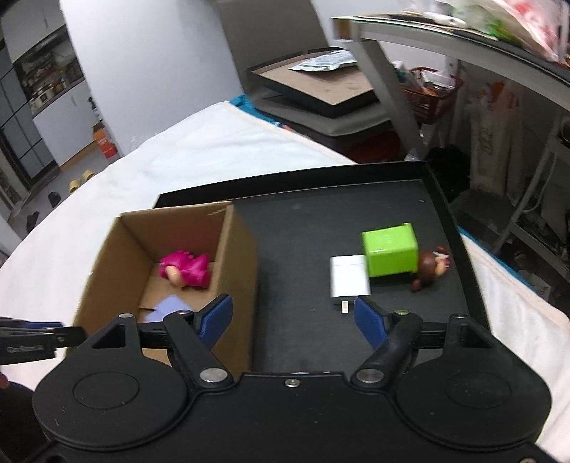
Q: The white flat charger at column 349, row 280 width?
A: 1.5 inches
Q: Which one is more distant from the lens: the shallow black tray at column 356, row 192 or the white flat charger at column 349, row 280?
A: The shallow black tray
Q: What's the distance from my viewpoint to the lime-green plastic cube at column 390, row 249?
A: 9.5 inches
